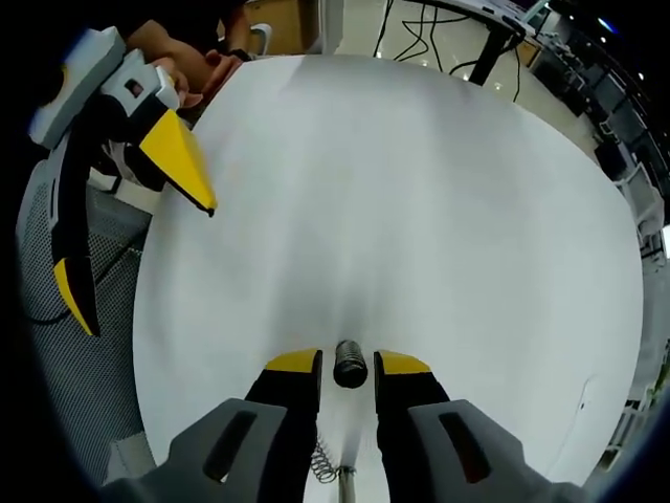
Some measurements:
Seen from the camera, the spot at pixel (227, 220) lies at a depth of 16 centimeters.
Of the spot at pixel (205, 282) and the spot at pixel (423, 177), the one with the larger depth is the spot at pixel (423, 177).
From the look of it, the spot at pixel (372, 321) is 15 centimeters from the camera.
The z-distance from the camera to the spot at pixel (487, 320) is 15 centimeters.
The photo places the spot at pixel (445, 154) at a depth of 18 centimeters.
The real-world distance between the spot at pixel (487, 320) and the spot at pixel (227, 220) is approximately 23 centimeters.
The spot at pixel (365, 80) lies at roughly 21 centimeters from the camera.
